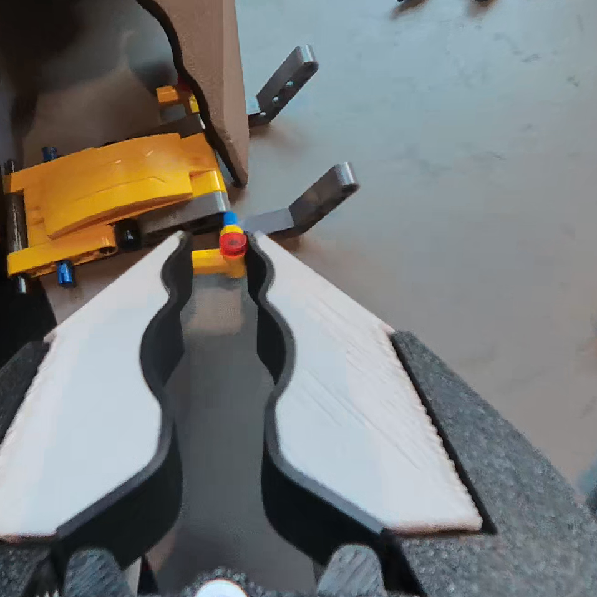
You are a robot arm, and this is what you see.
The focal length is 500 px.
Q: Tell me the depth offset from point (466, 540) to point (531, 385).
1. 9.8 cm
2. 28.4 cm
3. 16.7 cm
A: 1.
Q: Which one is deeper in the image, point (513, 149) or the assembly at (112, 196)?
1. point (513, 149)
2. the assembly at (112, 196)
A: 1.
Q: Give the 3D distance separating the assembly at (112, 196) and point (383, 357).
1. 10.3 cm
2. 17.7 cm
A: 1.
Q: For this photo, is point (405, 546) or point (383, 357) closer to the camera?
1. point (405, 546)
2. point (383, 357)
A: 1.
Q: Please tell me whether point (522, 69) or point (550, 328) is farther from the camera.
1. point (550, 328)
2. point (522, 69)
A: 2.
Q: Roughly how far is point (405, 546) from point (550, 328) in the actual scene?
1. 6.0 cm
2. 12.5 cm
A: 2.
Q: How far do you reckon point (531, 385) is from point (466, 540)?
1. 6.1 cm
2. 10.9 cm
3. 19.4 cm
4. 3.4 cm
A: 2.
